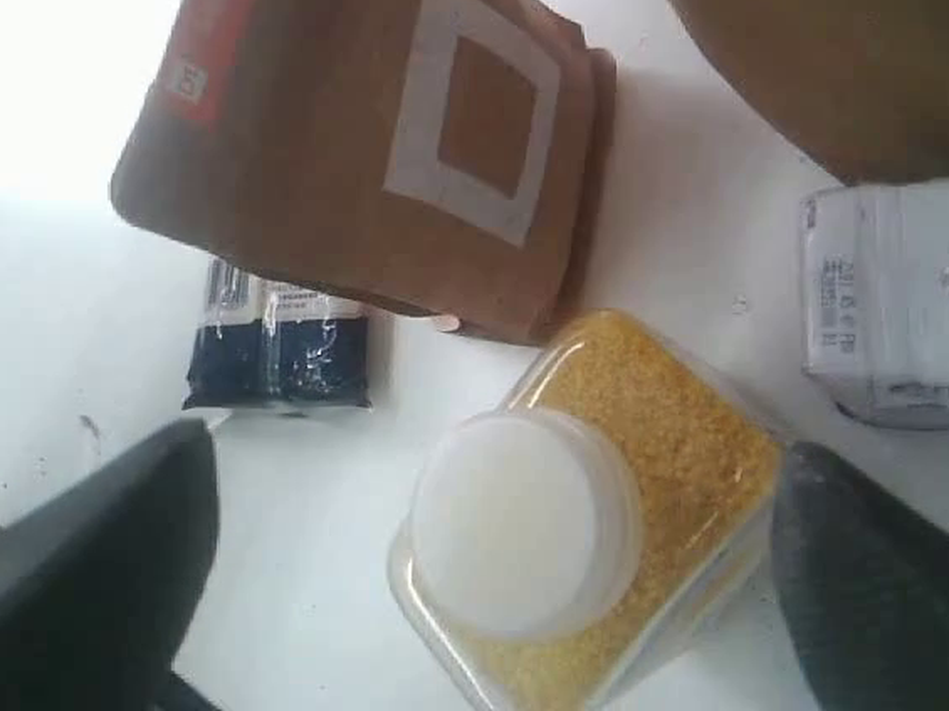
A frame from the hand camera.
Getting the fingertips onto the small white-blue carton located at (907, 300) requires moving 8.6 centimeters right, 0.5 centimeters up and 5.8 centimeters forward.
